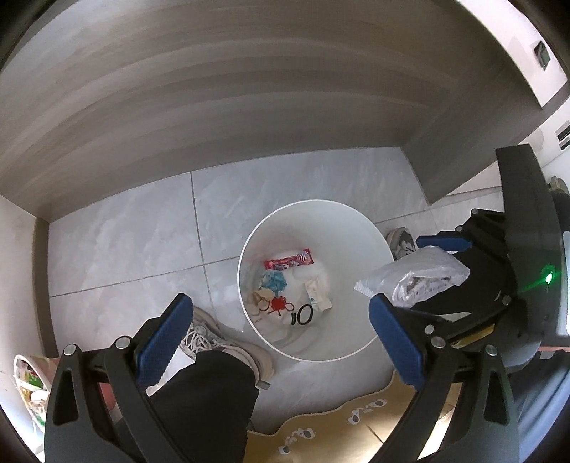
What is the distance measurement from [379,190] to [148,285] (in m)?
0.761

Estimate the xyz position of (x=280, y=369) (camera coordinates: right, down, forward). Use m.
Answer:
(-0.006, 0.335, 0.486)

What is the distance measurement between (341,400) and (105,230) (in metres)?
0.858

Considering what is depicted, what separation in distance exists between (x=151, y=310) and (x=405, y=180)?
3.029 ft

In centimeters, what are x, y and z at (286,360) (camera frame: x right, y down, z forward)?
(1.1, 31.2, 49.5)

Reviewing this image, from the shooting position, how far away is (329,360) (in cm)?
25.9

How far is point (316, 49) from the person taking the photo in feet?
0.982

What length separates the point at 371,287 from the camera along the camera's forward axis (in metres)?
0.174

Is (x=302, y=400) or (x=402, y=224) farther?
(x=402, y=224)

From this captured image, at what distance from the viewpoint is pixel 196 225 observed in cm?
56.3

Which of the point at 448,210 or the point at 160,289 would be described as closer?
the point at 160,289

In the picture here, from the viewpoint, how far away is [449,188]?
583mm

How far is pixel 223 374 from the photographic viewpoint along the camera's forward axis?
11.44 inches

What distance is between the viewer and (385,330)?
8.7 centimetres

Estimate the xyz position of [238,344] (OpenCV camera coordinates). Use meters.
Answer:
(-0.100, 0.246, 0.458)

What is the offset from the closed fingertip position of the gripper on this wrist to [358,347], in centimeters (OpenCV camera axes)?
(11.3, 12.7, 15.2)

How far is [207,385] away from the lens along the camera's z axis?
0.245m

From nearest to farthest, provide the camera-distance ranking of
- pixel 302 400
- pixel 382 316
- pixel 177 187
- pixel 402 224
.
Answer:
pixel 382 316 → pixel 302 400 → pixel 177 187 → pixel 402 224

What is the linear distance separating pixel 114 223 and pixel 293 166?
0.584 meters

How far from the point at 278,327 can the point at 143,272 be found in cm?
38.8

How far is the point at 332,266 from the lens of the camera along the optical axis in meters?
0.522

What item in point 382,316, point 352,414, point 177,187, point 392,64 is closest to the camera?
point 382,316

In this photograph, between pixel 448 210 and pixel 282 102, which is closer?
pixel 282 102

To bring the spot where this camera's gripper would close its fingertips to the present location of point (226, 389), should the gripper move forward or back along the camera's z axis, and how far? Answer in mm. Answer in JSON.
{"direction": "forward", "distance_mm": 124}

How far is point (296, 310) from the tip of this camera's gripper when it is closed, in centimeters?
41.6

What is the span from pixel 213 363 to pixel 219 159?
0.521 metres

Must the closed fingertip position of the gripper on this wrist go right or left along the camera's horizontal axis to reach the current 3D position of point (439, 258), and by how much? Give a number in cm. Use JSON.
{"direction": "right", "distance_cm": 13.3}
